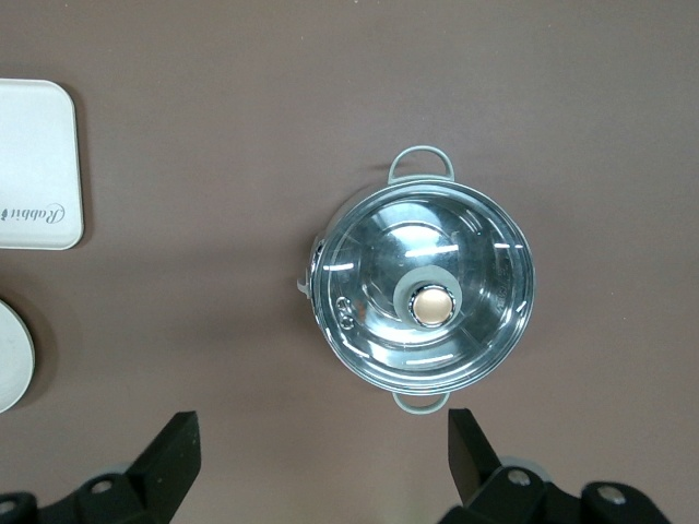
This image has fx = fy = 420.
### What's the camera depth reading for the pot at x=424, y=301?
0.414m or so.

### How far off is pixel x=268, y=325 from whoever took this picture?
It's about 0.611m away.

### With pixel x=176, y=496 as zero, what's the depth of pixel x=559, y=305?
Estimated 0.476m.

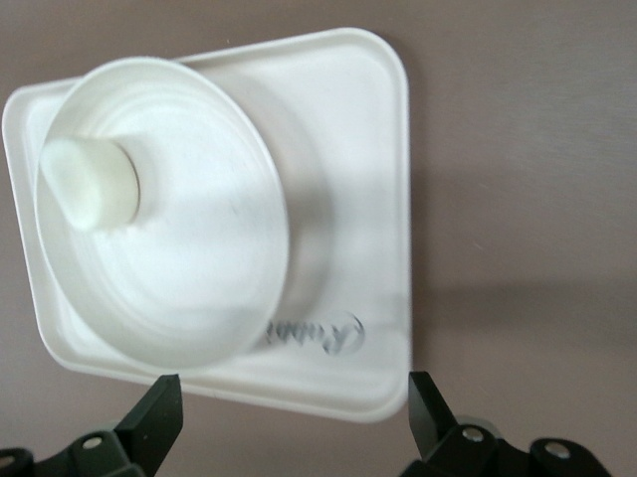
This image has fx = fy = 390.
### What's the camera depth reading for the tray at x=348, y=149?
0.213m or so.

### How far off is the plate at x=199, y=258 from whoever took this picture?
It's about 0.261m away.

### With pixel x=290, y=410 as zero, what's the depth of pixel x=50, y=379?
Estimated 0.086m.

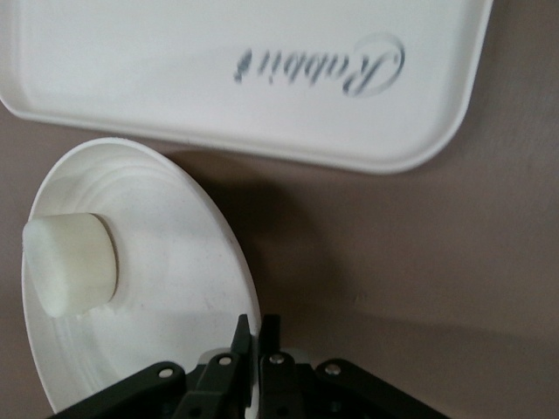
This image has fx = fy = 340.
### What's the camera depth reading for pixel x=289, y=197?
0.185m or so.

### How far off is the bun at x=72, y=264 from whoever took this picture?
It's about 0.191m away.

